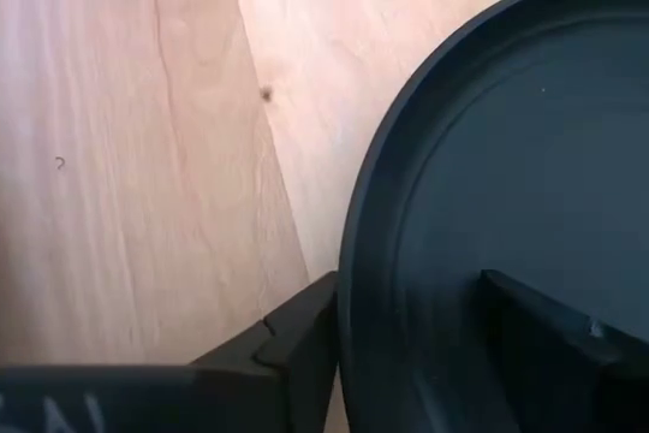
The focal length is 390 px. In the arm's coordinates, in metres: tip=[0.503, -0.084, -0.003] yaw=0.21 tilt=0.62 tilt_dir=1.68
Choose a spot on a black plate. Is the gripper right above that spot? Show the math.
Black plate: at (564, 156)
Spot straight below the gripper: (410, 286)
Error right in the picture ≈ 0.042 m
Error up in the picture ≈ 0.035 m
Picture right, in the arm's axes = (cos(yaw), sin(yaw)) = (cos(0.21), sin(0.21)) = (0.978, 0.208)
Picture up, in the arm's axes = (-sin(yaw), cos(yaw)) = (-0.208, 0.978)
Move = error right × picture right + error up × picture up = 0.042 × (0.978, 0.208) + 0.035 × (-0.208, 0.978) = (0.034, 0.043) m
Target = tip + move = (0.503, -0.084) + (0.034, 0.043) = (0.537, -0.041) m
Distance to move = √(0.034² + 0.043²) = 0.055 m
Lined up (within 0.02 m)? 0.055 ≥ 0.02, so no
